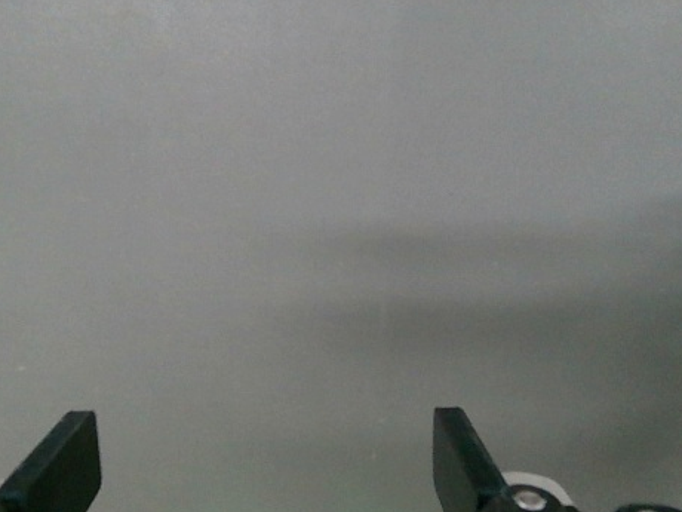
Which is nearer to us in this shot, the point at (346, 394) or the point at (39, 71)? The point at (39, 71).
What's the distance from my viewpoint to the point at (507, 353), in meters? 0.614 meters.
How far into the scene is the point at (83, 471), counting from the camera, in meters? 0.141 meters.
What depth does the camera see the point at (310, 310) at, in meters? 0.590 meters.
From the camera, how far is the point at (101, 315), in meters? 0.581 meters.
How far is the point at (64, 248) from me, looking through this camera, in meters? 0.559 meters.
